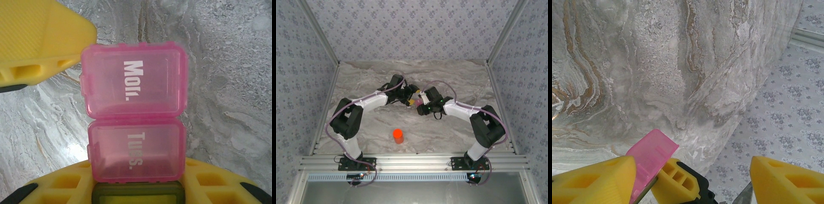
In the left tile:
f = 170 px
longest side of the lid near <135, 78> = 4cm
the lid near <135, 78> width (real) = 3cm
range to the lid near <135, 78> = 6cm
